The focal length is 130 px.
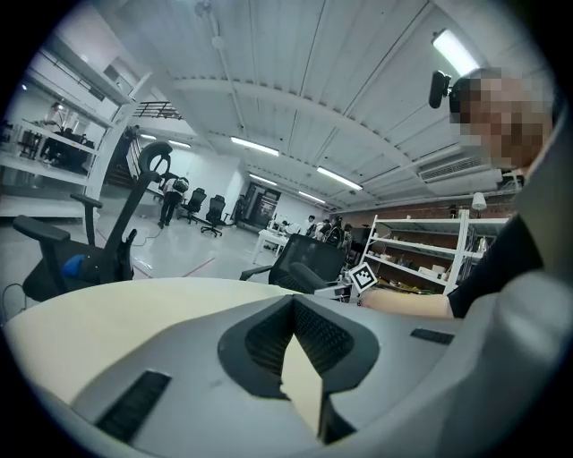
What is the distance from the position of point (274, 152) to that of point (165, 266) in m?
2.895

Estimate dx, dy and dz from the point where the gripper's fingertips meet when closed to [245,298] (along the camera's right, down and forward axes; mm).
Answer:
(-144, 184, 288)

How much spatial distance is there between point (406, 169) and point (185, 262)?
388.4 cm

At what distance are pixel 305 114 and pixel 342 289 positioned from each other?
2.600m

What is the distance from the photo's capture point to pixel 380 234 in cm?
316.7

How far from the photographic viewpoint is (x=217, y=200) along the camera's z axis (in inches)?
146.49

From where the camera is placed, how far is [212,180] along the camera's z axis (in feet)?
12.933

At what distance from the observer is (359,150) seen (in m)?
2.284

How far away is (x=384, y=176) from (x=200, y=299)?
3.652m

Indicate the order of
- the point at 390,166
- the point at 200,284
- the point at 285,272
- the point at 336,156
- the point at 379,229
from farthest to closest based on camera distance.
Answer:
1. the point at 379,229
2. the point at 336,156
3. the point at 390,166
4. the point at 285,272
5. the point at 200,284

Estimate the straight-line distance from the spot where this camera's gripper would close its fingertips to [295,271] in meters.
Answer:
0.321

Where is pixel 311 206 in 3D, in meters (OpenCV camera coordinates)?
(0.874, -0.725, 4.936)

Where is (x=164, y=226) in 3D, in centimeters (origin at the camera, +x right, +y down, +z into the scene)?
(-281.0, 2.6, 245.3)

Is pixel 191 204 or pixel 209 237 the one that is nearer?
pixel 209 237

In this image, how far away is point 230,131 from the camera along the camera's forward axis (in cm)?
311.9

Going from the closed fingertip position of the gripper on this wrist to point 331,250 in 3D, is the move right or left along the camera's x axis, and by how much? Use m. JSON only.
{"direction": "right", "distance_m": 0.325}

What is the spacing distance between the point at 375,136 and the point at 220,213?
13.778ft

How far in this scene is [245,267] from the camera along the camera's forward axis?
2.354m

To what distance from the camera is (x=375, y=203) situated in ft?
12.699

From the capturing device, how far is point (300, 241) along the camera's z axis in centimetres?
108.4

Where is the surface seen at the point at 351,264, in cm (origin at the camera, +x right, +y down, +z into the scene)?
(185.7, 113.1, 364.1)

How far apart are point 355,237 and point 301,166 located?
2716mm

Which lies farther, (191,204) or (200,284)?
(191,204)

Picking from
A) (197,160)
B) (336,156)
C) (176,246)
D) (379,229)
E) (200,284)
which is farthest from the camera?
(197,160)

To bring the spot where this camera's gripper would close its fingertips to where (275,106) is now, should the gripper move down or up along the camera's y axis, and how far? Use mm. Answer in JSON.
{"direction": "up", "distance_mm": 2138}

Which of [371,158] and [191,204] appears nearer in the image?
[371,158]

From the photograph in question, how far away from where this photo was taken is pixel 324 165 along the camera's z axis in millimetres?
3450
